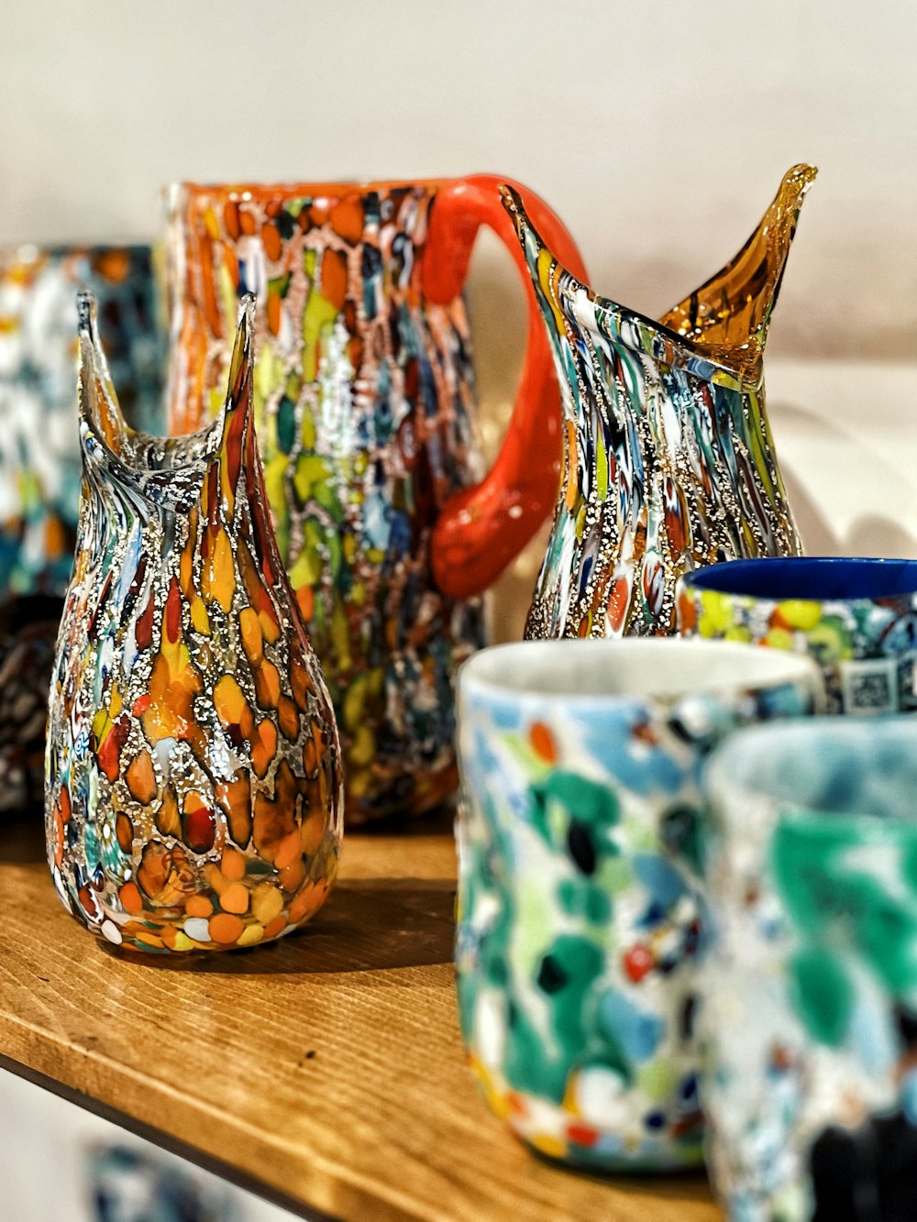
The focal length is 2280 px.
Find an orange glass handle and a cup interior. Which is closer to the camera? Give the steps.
Orange glass handle: pixel (537, 397), depth ≈ 65.5 cm
Cup interior: pixel (631, 668), depth ≈ 50.0 cm
Compare the depths: 50.0 < 65.5
Closer: cup interior
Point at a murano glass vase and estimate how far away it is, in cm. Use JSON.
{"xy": [187, 692], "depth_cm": 56.9}
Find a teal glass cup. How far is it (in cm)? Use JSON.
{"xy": [596, 880], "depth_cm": 45.9}
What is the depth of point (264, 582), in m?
0.589
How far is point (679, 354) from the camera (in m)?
0.551
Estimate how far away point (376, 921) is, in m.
0.624
